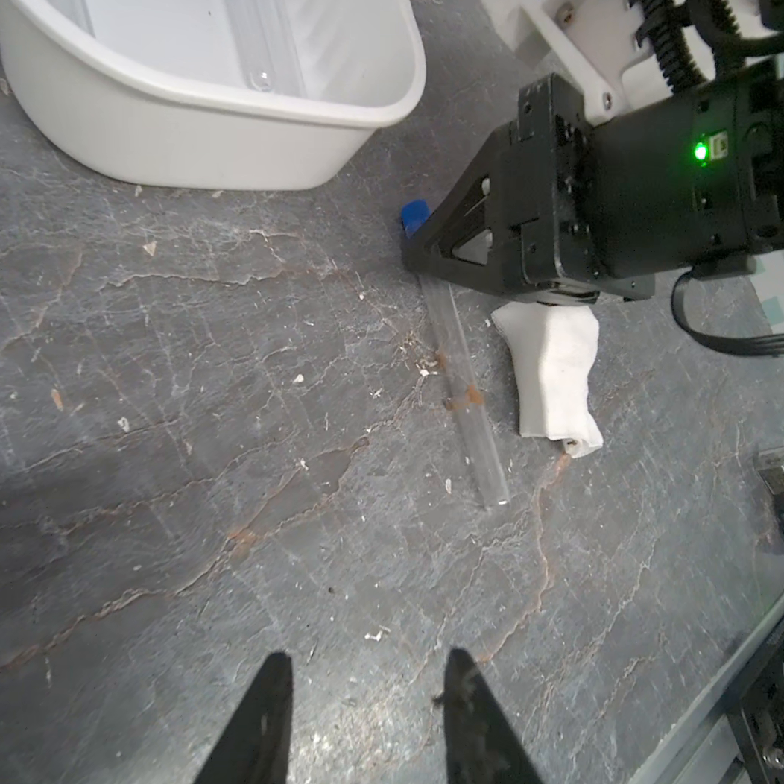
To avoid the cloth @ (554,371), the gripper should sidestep left.
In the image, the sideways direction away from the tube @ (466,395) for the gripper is left.
